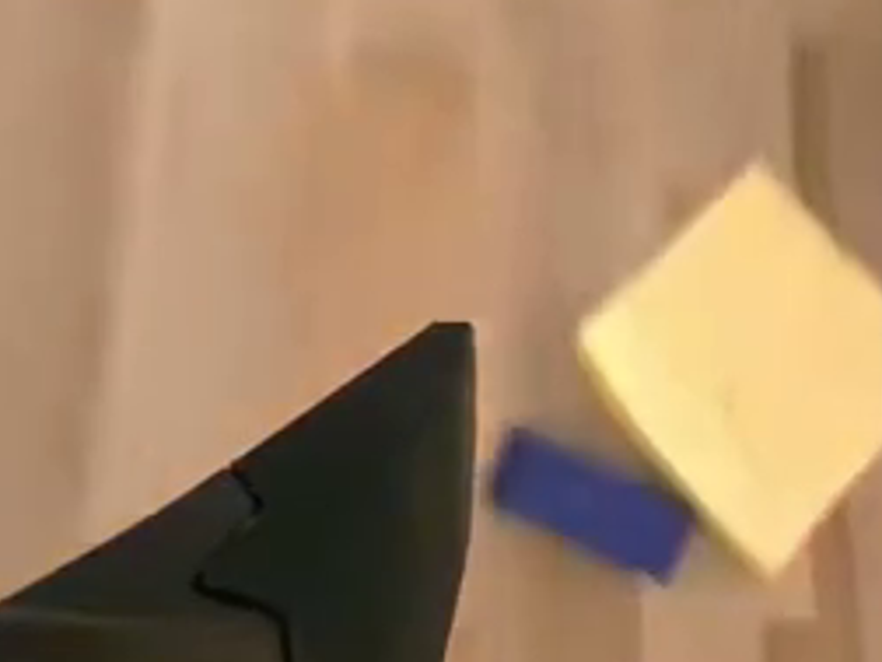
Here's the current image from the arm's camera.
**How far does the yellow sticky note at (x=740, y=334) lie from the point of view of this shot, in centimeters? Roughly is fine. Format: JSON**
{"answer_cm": 30}

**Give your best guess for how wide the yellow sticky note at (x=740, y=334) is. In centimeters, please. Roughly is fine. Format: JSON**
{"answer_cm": 7}

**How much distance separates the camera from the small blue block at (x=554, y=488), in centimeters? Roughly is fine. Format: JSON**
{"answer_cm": 28}

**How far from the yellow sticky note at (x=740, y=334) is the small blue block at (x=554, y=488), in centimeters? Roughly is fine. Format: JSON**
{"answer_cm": 6}

